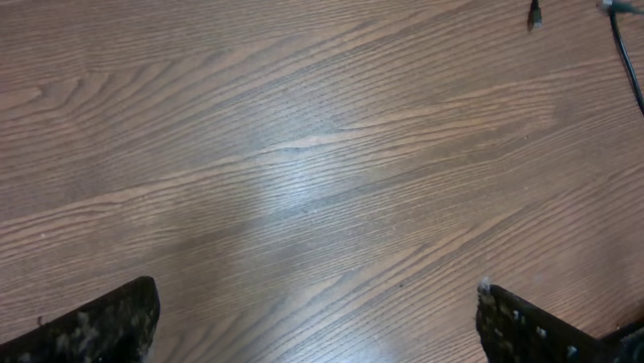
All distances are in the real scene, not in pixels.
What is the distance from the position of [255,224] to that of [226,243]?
36 mm

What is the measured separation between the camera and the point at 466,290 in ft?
1.33

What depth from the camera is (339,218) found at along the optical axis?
0.38 meters

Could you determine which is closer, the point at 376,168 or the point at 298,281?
the point at 298,281

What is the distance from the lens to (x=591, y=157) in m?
0.46

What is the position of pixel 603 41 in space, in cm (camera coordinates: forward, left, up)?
(47.4, -41.0, 20.4)

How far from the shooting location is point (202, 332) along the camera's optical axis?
34.3 cm

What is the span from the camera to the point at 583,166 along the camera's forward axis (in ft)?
1.49

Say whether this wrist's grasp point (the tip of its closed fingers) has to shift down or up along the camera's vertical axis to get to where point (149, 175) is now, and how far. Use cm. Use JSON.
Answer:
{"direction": "up", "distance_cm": 4.0}

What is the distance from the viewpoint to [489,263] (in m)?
0.41

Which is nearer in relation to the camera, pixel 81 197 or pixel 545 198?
pixel 81 197

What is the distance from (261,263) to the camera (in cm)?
35.9

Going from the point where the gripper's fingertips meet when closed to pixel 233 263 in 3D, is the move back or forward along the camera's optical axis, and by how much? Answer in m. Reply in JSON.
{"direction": "forward", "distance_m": 0.259}

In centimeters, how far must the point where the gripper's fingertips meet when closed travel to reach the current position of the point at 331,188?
28.7

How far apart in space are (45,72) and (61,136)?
6.8 centimetres

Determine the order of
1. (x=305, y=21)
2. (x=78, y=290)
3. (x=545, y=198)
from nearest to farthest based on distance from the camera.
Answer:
1. (x=78, y=290)
2. (x=305, y=21)
3. (x=545, y=198)

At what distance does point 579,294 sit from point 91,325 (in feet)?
1.82

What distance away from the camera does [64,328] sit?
0.06 metres

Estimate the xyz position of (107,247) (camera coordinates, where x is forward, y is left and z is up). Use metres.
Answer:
(0.331, 0.220, -0.067)

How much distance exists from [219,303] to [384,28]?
1.233ft

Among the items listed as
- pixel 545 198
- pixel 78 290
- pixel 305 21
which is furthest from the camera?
pixel 545 198

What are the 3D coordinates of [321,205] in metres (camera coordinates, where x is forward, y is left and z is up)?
(0.377, 0.002, -0.027)

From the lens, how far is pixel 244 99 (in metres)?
0.37

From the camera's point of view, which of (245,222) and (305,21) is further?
(305,21)

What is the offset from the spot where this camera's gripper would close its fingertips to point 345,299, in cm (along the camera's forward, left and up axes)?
(28.0, -2.7, -10.2)

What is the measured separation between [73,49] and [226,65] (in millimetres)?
154

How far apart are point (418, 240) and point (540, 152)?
0.708 feet
